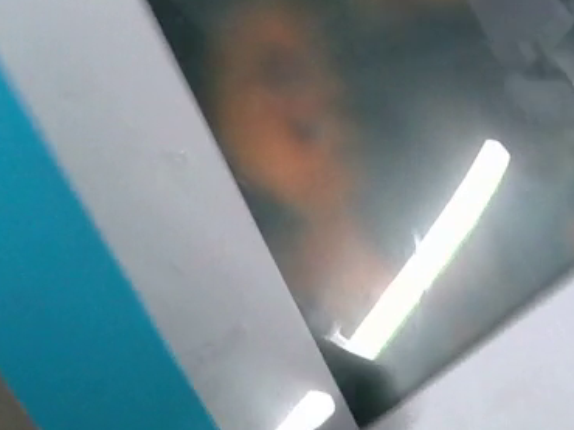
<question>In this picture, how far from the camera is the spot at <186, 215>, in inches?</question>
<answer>3.9 in</answer>
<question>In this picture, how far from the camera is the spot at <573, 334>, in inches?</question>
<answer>5.2 in</answer>
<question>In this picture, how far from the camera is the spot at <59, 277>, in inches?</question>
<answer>3.2 in</answer>
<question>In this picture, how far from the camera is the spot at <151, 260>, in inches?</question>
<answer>3.8 in</answer>
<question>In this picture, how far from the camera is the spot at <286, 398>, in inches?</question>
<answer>4.2 in</answer>
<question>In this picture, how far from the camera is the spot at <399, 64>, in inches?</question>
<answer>4.4 in</answer>
